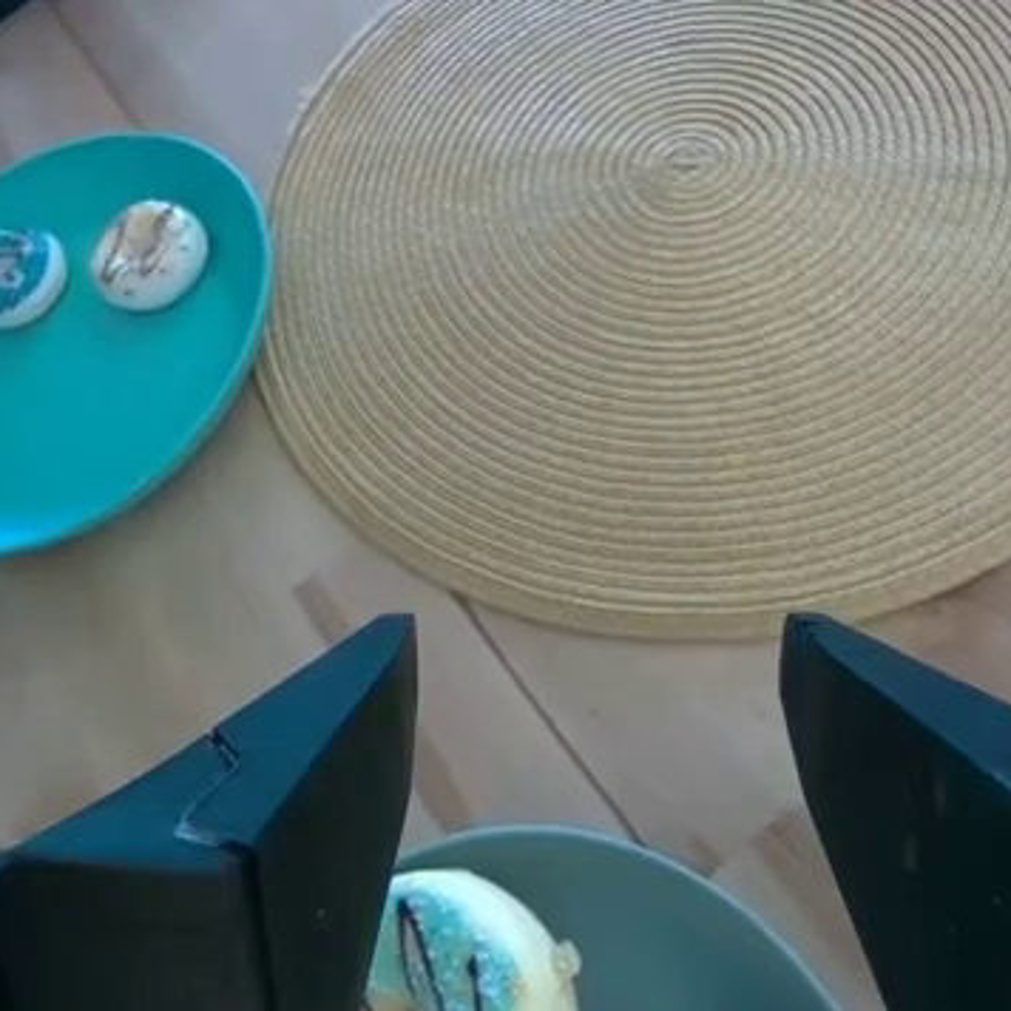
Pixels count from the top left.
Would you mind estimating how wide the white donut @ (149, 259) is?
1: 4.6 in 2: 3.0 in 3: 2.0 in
3
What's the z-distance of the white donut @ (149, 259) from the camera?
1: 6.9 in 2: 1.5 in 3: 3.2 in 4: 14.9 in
4
